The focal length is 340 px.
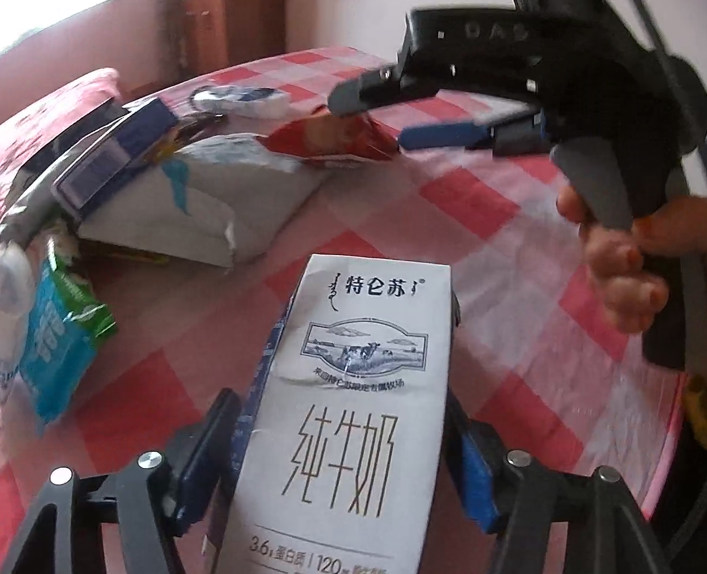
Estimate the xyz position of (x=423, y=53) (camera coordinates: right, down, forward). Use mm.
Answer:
(25, -82, 94)

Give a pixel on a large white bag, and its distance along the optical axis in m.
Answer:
(209, 201), 0.133 m

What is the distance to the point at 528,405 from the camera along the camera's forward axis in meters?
0.13

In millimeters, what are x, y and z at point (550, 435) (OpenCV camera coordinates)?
(88, 63, 118)

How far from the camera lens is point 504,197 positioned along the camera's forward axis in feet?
0.71

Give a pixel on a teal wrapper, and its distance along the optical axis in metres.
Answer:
(57,349), 0.089 metres

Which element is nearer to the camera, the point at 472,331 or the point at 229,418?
the point at 229,418

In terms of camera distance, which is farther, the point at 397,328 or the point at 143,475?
the point at 397,328

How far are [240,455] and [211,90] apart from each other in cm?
30.7

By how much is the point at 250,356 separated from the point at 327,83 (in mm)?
317

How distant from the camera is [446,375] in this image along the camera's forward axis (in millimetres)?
91

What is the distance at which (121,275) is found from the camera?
149mm

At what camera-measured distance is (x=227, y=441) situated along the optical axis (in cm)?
8.8

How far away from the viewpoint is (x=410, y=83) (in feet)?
0.38

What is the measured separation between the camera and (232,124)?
0.819ft

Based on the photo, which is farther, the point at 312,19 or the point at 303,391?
the point at 312,19

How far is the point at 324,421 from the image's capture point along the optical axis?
0.279 feet

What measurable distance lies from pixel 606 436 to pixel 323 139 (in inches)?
8.55

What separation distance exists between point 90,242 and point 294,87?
0.892ft

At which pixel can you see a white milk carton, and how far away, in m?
[340,452], 0.079 m

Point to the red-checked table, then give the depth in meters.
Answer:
(504, 207), 0.208 meters

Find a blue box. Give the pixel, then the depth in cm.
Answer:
(122, 158), 12.2 cm
